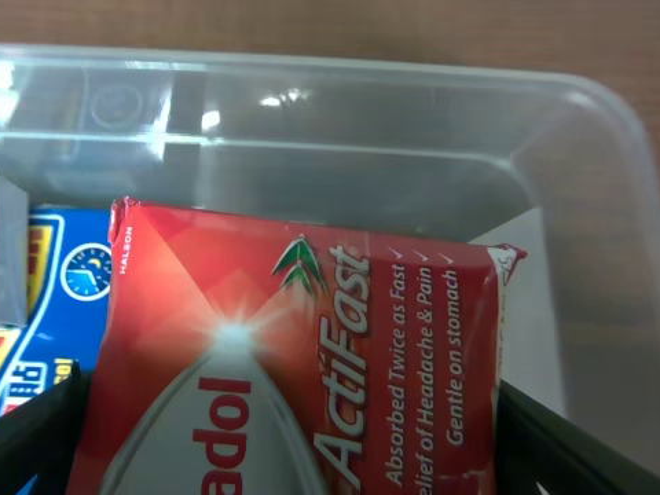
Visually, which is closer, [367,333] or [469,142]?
[367,333]

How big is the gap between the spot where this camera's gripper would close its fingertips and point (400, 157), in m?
0.084

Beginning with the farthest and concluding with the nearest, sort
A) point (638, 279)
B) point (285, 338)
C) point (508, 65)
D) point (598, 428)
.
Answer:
point (508, 65) > point (638, 279) > point (598, 428) > point (285, 338)

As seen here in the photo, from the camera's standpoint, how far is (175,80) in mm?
103

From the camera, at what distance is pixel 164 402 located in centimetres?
7.1

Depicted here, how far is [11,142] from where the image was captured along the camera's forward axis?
12.7 cm

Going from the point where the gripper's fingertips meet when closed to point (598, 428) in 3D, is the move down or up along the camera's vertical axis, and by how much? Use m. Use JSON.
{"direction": "down", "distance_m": 0.039}

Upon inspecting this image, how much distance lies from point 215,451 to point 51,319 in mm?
105

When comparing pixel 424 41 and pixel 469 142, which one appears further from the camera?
pixel 424 41

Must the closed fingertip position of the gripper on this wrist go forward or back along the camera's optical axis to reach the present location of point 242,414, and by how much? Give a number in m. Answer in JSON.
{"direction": "back", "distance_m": 0.023}

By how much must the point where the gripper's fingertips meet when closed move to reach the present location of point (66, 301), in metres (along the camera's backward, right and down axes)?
(-0.050, -0.081, -0.016)

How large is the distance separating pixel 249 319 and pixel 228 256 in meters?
0.012

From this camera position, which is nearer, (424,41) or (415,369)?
(415,369)

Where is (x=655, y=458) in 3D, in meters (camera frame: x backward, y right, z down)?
(-0.193, 0.130, 0.085)

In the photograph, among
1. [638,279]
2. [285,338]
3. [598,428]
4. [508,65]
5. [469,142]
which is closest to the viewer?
[285,338]

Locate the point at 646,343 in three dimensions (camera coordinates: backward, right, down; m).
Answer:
(-0.206, 0.136, 0.041)

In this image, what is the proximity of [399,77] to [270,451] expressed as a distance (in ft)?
0.282

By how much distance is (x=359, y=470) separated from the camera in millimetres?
73

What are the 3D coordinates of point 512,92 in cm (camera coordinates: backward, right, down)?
(-11.2, 4.4, -3.7)

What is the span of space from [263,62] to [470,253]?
6.3cm

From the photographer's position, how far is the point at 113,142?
0.129 metres

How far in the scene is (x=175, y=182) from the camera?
155 mm

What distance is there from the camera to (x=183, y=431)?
7.0 centimetres

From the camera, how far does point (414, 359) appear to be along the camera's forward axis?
7.7 cm

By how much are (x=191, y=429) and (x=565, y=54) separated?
0.258 m

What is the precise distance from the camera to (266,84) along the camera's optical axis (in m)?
0.107
